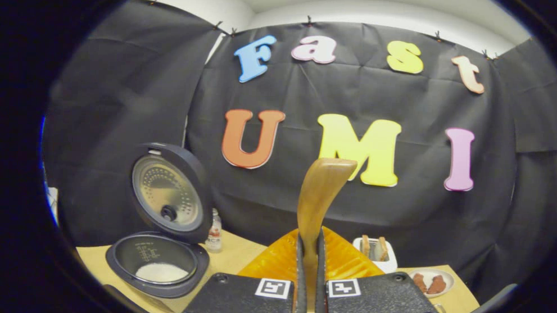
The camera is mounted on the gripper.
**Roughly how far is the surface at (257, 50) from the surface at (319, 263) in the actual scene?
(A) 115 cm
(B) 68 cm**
A

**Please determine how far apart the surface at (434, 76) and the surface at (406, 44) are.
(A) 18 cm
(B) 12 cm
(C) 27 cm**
C

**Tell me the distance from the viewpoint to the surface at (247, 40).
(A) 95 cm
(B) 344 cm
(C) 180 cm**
A

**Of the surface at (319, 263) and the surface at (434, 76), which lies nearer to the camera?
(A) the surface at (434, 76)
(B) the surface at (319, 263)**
B

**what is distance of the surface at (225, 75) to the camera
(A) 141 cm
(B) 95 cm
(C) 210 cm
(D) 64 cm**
B

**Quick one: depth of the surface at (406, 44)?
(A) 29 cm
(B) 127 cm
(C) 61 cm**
C

